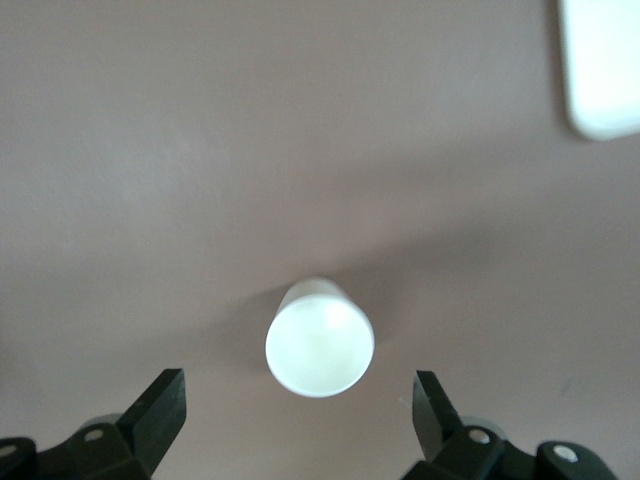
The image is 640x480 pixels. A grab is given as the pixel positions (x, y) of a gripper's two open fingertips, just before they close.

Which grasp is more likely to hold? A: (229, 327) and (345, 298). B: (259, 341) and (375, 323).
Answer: B

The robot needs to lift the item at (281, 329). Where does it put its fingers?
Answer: [[258, 338], [375, 320]]

